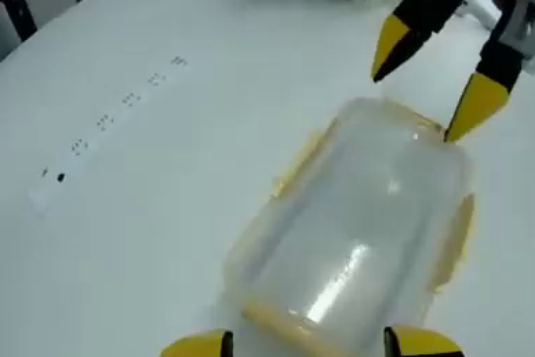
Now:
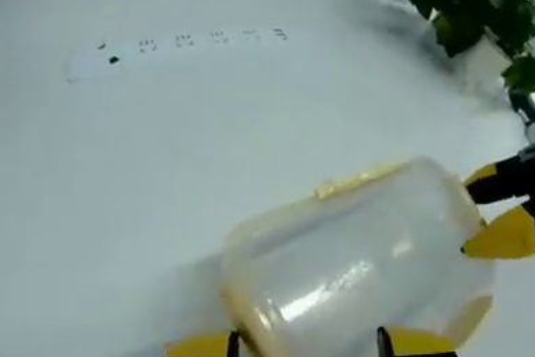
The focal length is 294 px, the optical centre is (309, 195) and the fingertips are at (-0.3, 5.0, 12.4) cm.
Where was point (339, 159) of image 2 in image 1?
[283, 139]
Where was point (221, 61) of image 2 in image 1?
[144, 119]
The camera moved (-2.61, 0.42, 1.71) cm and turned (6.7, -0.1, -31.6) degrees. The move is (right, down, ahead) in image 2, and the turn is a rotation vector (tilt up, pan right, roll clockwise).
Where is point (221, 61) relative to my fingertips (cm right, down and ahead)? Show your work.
Match in image 1: (144, 119)
Lens distortion: too large to triangulate
Depth by eye ≈ 27.4 cm
Right of the camera ≈ -9.2 cm
Down from the camera ≈ -14.0 cm
Offset = (right, down, depth) - fingertips = (-9.2, -14.0, 27.4) - (-0.3, 5.0, 12.4) = (-8.9, -19.0, 15.0) cm
Between the fingers? no
